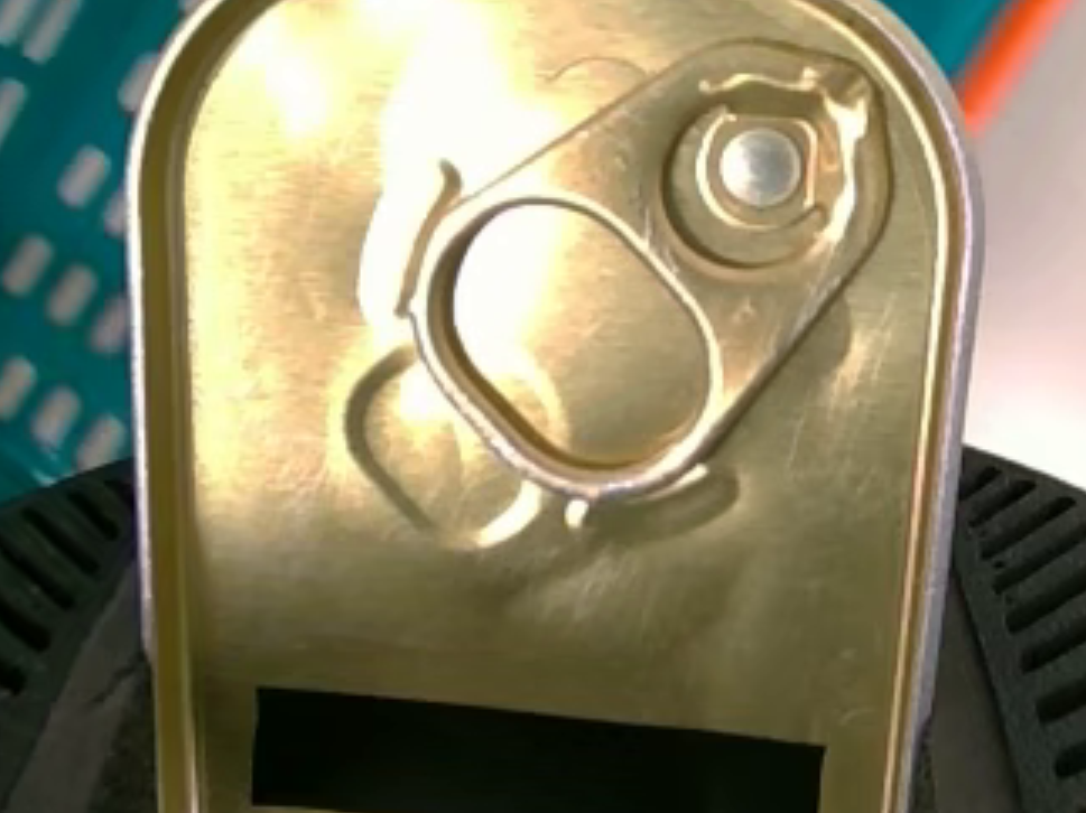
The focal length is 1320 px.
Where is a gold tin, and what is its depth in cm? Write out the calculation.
Position in the image: (556, 253)
Edges: (146, 559), (943, 559)
Apparent size = 943 - 146 = 797 px
True size ≈ 5.8 cm
Distance = focal length * true size / apparent size = 1320 * 5.8 / 797 = 9.6 cm
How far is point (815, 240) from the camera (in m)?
0.09
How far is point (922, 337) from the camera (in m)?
0.09
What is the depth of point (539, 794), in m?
0.10
